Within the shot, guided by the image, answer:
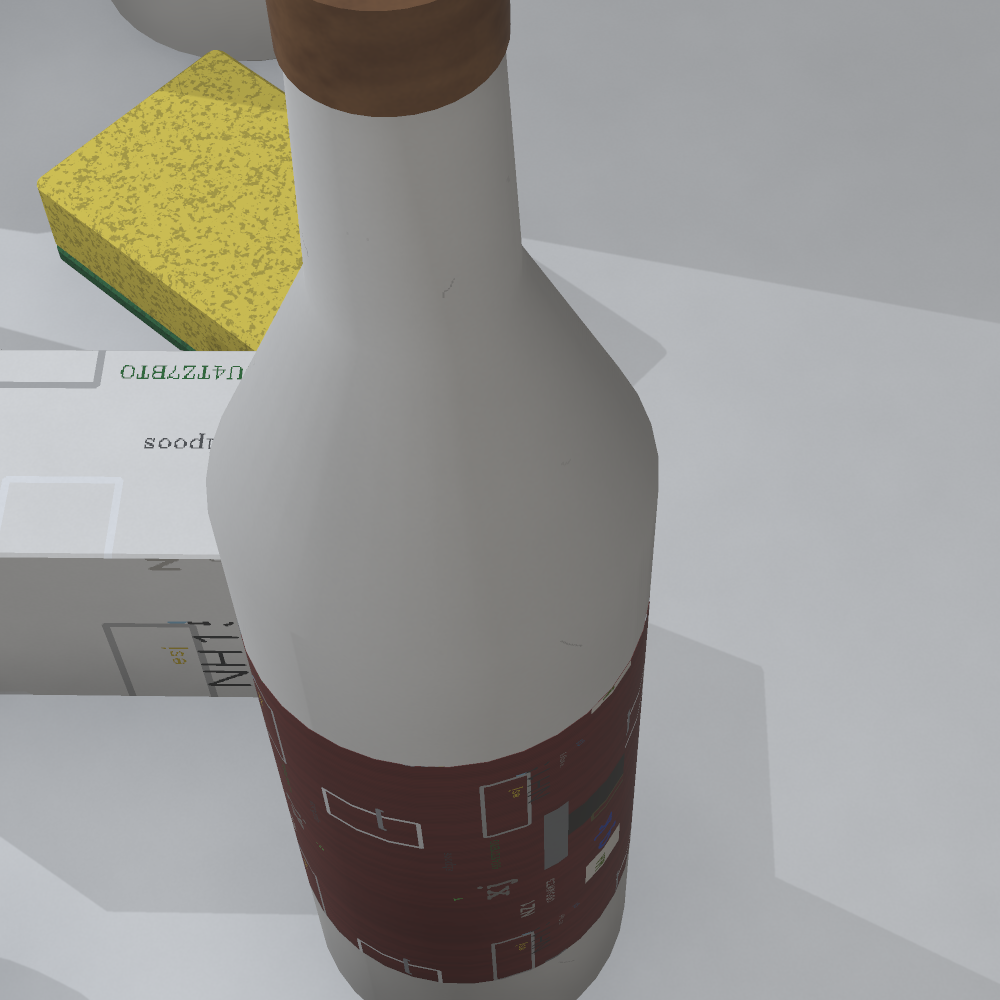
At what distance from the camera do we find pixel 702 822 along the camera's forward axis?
0.491 m

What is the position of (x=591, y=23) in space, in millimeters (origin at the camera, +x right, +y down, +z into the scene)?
(30, -159, 648)

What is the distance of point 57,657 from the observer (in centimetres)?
49.6

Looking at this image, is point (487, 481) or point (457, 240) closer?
point (457, 240)

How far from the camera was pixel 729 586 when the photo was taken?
0.528 metres

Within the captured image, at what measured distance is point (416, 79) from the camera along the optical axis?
0.232 metres

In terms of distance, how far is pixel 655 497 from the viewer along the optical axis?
322mm

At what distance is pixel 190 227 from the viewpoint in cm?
55.7

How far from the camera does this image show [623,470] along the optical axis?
1.020 ft

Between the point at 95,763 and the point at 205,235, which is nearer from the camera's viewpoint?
the point at 95,763

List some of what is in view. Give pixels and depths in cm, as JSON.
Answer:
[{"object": "bottle", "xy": [437, 529], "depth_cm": 29.1}]

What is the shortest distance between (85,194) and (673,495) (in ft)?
0.627

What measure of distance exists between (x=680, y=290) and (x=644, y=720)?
14.4 centimetres

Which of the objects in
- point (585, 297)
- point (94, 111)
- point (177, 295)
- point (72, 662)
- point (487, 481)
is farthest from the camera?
point (94, 111)

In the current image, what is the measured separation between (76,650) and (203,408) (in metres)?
0.072

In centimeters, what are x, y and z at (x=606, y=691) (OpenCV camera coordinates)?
(1.9, 3.4, 34.2)

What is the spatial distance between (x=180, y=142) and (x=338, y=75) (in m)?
0.356

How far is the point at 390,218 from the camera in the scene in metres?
0.252
